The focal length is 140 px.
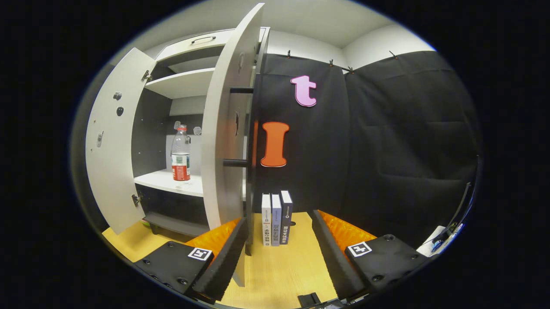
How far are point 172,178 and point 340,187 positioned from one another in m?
1.001

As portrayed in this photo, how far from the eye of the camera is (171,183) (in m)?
0.357

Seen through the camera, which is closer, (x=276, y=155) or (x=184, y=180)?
(x=184, y=180)

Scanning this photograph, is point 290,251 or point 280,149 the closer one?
point 290,251

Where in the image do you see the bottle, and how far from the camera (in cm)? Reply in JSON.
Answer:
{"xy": [181, 154], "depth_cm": 30.3}

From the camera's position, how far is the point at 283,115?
0.834 m

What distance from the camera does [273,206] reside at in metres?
0.460

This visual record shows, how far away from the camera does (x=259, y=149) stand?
81.4 cm

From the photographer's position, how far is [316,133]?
0.859 meters

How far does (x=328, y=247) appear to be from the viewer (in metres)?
0.074

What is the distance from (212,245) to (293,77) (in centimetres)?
104.0

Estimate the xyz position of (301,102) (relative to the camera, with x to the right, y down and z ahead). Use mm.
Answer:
(174, -398, 844)

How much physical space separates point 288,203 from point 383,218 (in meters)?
0.660

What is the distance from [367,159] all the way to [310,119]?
1.579 ft

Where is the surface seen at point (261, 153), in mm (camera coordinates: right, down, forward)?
(-81, -6, 816)

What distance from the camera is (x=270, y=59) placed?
79.9 cm

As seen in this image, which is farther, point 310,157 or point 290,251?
point 310,157

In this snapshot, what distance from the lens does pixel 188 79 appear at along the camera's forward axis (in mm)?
384
